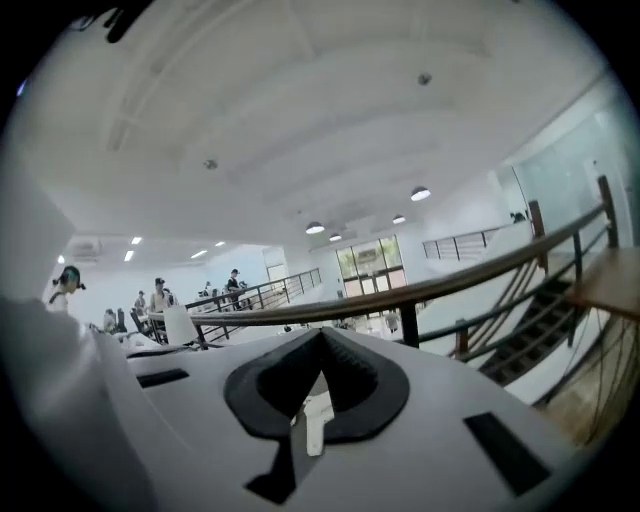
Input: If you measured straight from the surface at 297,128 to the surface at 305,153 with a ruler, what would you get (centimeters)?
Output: 75 cm
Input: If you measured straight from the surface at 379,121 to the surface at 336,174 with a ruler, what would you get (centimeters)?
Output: 191 cm
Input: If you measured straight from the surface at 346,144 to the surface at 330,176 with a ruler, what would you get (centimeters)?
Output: 119 cm
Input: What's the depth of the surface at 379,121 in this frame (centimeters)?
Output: 244 cm
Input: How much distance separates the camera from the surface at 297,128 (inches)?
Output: 95 in
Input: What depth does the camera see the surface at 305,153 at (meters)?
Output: 3.15 m
